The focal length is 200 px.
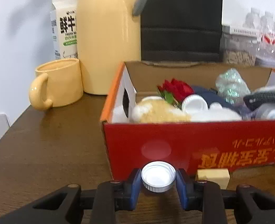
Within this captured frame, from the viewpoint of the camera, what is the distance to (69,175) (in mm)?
203

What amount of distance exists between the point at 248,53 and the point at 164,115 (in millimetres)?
436

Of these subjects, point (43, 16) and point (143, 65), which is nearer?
point (143, 65)

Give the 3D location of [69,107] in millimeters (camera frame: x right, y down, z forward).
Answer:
(-130, -9, 360)

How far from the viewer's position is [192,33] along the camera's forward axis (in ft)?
1.568

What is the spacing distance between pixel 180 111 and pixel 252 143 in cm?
8.2

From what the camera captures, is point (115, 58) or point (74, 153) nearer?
point (74, 153)

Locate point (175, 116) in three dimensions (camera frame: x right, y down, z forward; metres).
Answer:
(0.038, 0.005, 0.194)

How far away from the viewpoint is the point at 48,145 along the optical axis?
0.255 m

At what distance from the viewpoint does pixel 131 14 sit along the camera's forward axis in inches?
13.61

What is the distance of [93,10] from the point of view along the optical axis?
0.329 m

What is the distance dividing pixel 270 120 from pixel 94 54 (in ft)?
1.052

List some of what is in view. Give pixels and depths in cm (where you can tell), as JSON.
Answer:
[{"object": "red box", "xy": [213, 144], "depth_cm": 16.6}, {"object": "bottle cap", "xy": [159, 180], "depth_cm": 14.1}, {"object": "crumpled clear wrapper", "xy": [231, 85]}, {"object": "pale yellow block", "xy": [213, 177]}, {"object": "black zip case", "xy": [273, 96], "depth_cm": 23.2}, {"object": "red fabric flower", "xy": [176, 90], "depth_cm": 23.2}]

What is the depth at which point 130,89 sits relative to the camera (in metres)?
0.336

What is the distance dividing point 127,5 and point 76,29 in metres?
0.113

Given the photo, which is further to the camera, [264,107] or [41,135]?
[41,135]

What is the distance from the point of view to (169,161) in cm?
17.6

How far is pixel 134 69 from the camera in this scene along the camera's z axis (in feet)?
1.190
